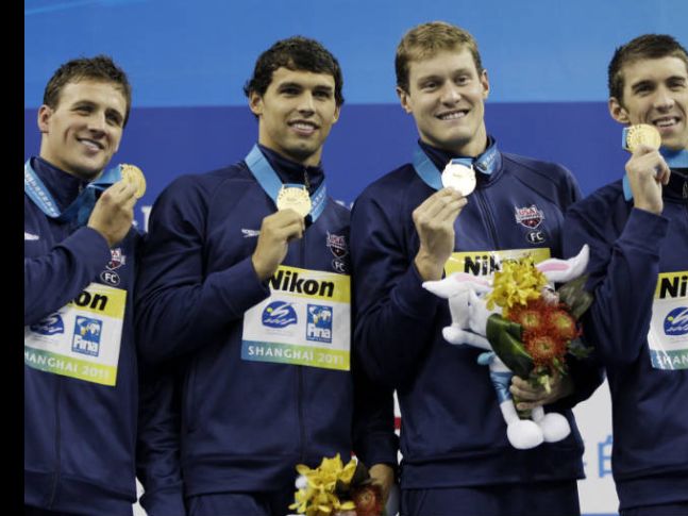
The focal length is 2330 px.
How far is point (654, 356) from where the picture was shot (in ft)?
24.5

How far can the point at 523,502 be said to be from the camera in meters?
7.54

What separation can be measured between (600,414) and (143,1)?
2.82 metres

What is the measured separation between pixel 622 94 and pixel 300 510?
73.9 inches

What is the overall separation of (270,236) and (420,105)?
0.87 metres

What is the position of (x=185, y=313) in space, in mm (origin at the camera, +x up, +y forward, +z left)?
(-182, 7674, 521)

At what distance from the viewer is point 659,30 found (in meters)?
10.4

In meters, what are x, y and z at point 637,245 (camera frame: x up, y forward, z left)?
(0.04, 7.22, -0.91)

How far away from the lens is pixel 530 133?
10.6 m

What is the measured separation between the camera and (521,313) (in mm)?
7151

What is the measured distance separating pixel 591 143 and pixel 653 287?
3336 mm

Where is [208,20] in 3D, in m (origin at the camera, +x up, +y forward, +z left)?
(1.09, 10.71, 0.62)

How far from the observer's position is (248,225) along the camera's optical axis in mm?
8051

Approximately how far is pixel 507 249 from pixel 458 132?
46 centimetres

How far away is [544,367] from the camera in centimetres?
710

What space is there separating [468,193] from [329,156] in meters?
3.03

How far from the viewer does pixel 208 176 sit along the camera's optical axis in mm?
8287

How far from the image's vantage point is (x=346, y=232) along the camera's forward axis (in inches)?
328
